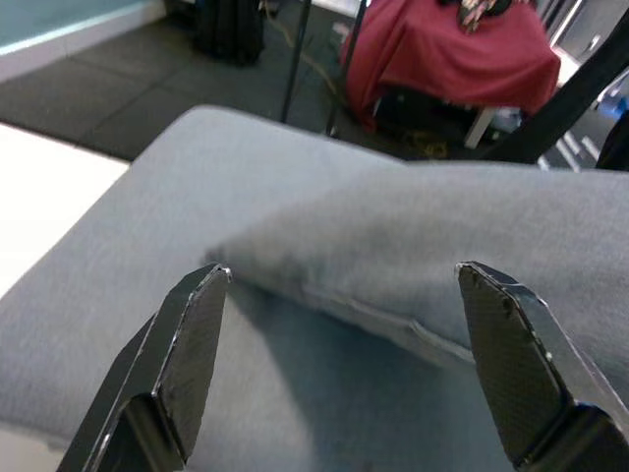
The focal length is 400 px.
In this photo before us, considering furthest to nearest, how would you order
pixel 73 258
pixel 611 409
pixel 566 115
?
pixel 566 115
pixel 73 258
pixel 611 409

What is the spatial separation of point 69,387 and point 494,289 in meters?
0.339

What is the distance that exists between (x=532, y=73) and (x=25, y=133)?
1.371 meters

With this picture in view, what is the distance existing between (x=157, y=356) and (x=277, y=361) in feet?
0.965

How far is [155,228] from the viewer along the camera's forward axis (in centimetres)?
43.3

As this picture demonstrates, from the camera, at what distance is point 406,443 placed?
32.9 cm

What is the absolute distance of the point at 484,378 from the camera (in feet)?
0.320

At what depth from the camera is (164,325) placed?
0.258 feet

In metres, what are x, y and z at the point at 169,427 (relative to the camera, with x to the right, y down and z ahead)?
(-0.027, 0.034, 0.072)

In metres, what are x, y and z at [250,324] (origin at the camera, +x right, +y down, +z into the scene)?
(-0.064, 0.081, 0.372)

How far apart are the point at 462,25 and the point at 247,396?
4.421ft

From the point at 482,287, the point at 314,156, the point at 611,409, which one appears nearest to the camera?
the point at 611,409

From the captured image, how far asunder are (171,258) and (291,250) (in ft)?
0.565

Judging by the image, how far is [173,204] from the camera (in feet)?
1.520

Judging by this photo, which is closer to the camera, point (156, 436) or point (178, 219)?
point (156, 436)

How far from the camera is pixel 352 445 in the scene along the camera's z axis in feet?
1.045

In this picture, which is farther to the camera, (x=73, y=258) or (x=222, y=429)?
(x=73, y=258)

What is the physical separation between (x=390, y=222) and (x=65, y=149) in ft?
3.323

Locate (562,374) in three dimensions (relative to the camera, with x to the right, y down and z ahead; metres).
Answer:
(0.042, 0.024, 0.069)

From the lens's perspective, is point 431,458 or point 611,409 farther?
point 431,458

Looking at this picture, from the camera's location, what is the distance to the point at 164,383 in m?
0.069

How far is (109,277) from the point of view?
380 mm

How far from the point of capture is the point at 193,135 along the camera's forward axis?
1.869 feet
